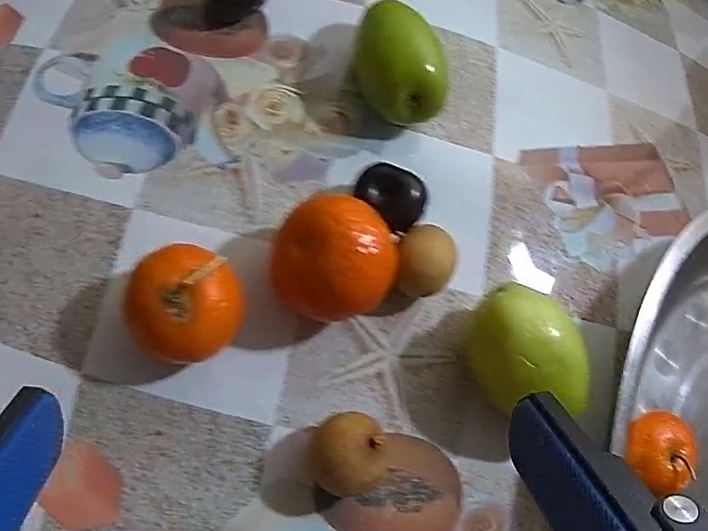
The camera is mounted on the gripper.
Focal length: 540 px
Width of the orange seen at x=332, y=251 please. In metres, please. Leave out the unit.
0.038
How far away does the orange seen at x=332, y=251 sit from the point where this was shot, in metres? Leave out the unit.
0.157
Say the depth of the green apple seen at x=523, y=342. In metres, please. Leave out the unit.
0.153
